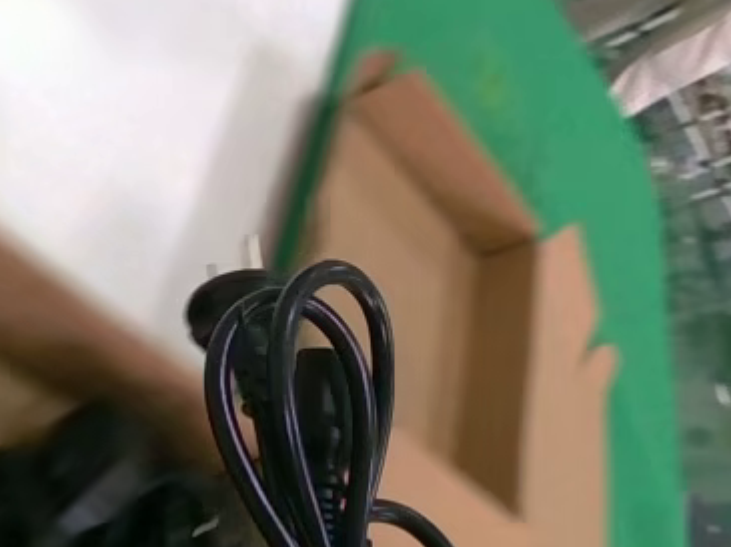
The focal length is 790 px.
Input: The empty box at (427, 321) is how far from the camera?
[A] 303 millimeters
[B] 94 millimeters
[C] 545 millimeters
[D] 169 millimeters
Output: C
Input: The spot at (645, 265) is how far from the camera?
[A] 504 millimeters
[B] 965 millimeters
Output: B
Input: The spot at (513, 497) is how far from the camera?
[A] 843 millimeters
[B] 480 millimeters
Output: B
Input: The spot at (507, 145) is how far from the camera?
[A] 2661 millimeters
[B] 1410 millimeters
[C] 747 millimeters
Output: C
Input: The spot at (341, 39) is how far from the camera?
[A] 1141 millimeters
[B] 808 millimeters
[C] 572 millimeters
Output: C
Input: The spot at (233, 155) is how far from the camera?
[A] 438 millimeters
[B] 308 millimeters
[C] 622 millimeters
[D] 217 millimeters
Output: A
